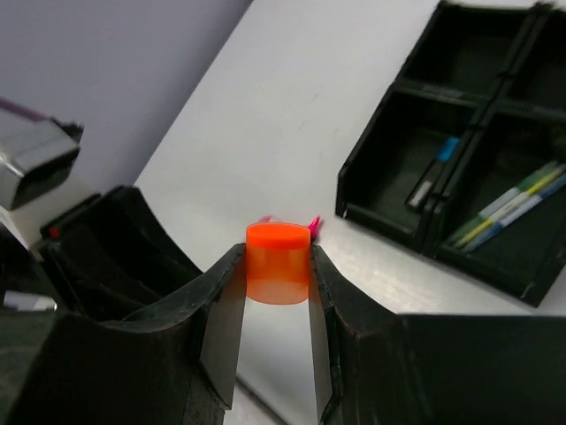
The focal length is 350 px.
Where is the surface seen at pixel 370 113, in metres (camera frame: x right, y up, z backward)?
(0.124, 0.148, -0.535)

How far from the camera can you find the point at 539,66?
0.44 metres

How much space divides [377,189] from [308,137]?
156mm

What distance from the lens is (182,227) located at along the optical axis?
0.62m

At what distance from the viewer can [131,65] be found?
0.68m

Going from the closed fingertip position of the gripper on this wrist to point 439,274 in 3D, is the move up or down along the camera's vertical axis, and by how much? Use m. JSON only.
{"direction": "down", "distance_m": 0.058}

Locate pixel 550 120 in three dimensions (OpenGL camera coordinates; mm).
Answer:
(262, 90, -346)

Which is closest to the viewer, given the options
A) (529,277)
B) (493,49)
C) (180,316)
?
(180,316)

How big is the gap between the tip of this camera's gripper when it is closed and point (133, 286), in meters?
0.13

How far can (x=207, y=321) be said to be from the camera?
0.244 ft

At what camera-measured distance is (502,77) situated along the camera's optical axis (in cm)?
38.5

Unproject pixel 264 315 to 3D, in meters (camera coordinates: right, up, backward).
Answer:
(-0.037, -0.148, -0.487)

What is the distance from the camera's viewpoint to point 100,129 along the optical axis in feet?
2.21

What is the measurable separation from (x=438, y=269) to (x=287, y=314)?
20.3cm

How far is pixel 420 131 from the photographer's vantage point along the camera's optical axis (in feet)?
1.58

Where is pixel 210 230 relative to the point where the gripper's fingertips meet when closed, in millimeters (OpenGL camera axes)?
(-131, -16, -438)

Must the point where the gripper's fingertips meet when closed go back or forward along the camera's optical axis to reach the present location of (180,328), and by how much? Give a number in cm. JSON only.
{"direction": "back", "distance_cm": 8.5}

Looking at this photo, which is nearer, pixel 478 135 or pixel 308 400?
pixel 478 135

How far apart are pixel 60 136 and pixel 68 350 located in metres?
0.21

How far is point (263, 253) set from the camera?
135mm

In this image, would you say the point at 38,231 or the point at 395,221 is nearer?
the point at 38,231

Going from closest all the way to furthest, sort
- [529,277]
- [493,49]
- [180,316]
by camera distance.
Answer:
1. [180,316]
2. [529,277]
3. [493,49]

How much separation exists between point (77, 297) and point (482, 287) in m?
0.39

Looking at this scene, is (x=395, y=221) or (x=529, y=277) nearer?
(x=529, y=277)

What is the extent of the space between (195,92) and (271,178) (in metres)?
0.32

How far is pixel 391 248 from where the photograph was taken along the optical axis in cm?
44.6

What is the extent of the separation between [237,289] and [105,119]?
694 millimetres
